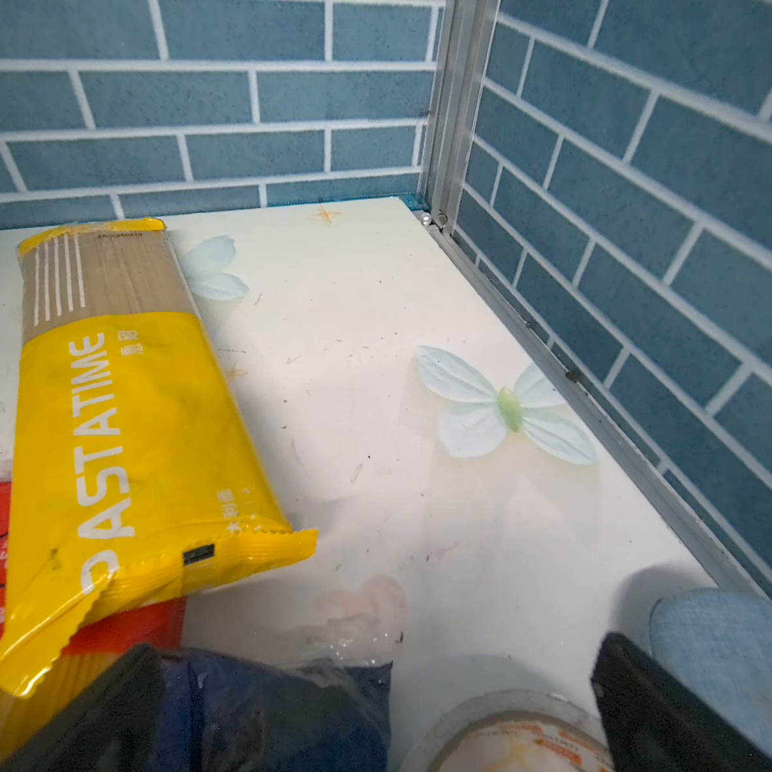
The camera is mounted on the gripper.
Query: How far forward until the jaws are level with the tape roll at (513,744)? Tell me briefly.
Result: Something like 0.020 meters.
Query: How much should the claw move across and up or down to aim at the tape roll at (513,744)? Tell me briefly.
Result: That's 0.049 meters to the right and 0.070 meters down.
